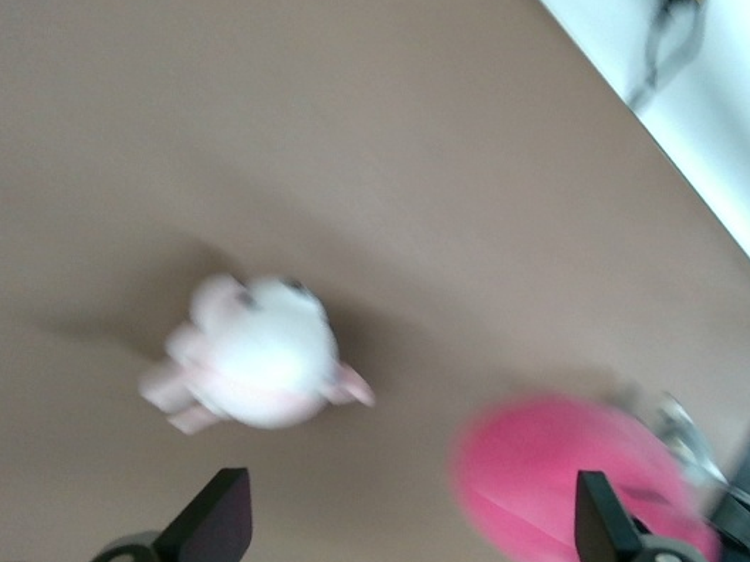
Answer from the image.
**Question:** Side offset from my fingertips to the pink toy at (x=520, y=454)?
A. right: 0.047 metres B. left: 0.047 metres
**Answer:** A. right: 0.047 metres

**Question:** How far away does the pink toy at (x=520, y=454) sit from the point where this was shot?
A. 0.188 metres B. 0.412 metres C. 0.127 metres D. 0.279 metres
**Answer:** D. 0.279 metres

